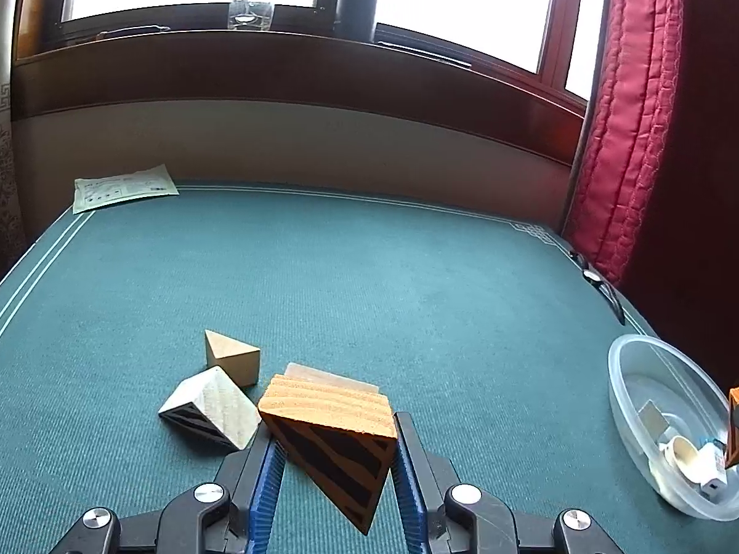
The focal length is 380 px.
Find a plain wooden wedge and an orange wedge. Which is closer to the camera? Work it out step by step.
Plain wooden wedge: at (231, 357), depth ≈ 21.7 cm
Orange wedge: at (331, 441), depth ≈ 10.1 cm
Compare the depths: 10.1 < 21.7
Answer: orange wedge
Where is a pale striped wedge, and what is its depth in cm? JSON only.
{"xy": [210, 414], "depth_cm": 19.2}
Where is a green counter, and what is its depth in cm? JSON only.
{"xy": [396, 300], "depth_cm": 34.6}
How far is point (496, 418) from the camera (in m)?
0.248
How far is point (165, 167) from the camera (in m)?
0.508
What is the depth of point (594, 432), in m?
0.247
